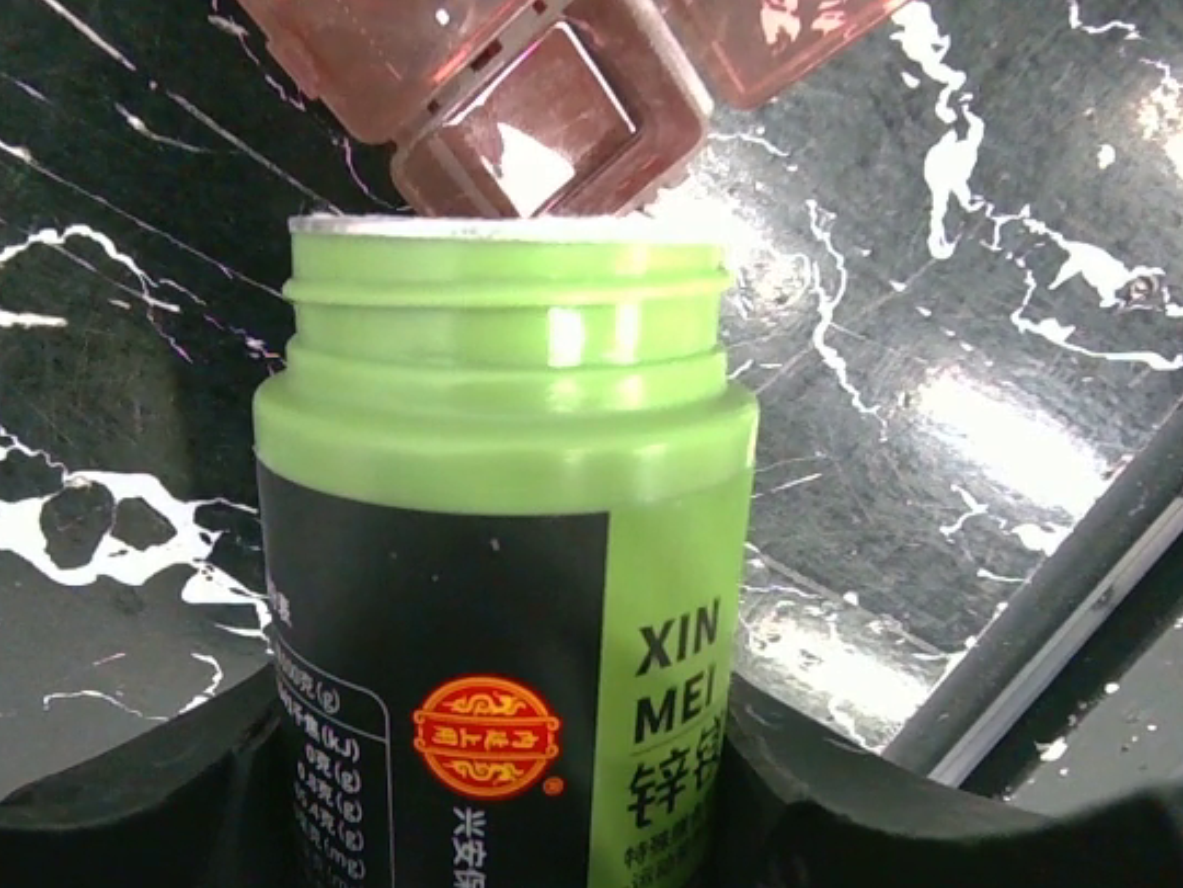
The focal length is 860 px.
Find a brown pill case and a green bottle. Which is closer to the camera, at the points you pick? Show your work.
Brown pill case: pixel (555, 132), depth ≈ 13.0 cm
Green bottle: pixel (507, 647), depth ≈ 7.1 cm
Depths: 7.1 < 13.0
Closer to the camera: green bottle
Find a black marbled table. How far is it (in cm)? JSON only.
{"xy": [7, 426], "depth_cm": 13.7}
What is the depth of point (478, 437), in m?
0.065
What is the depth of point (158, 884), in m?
0.063
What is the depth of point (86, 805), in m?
0.065
